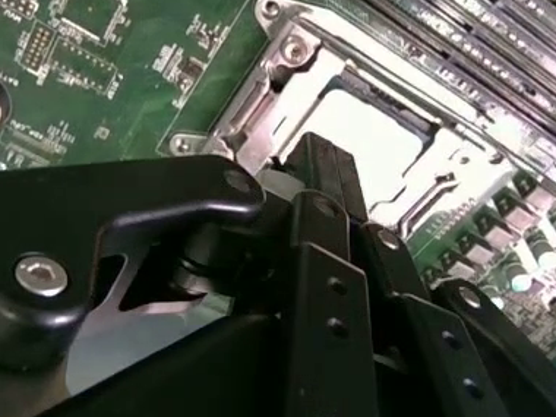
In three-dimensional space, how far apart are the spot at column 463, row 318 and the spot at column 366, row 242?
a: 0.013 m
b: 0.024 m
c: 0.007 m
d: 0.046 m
b
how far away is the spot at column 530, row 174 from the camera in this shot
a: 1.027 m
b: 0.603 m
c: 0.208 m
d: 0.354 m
c
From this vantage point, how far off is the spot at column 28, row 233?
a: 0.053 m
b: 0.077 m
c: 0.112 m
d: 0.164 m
b
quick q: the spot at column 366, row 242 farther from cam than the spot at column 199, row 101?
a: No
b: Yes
a
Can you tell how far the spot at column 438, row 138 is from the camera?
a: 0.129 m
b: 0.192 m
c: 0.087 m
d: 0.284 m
b
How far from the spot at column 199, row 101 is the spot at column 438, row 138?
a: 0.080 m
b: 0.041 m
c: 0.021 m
a
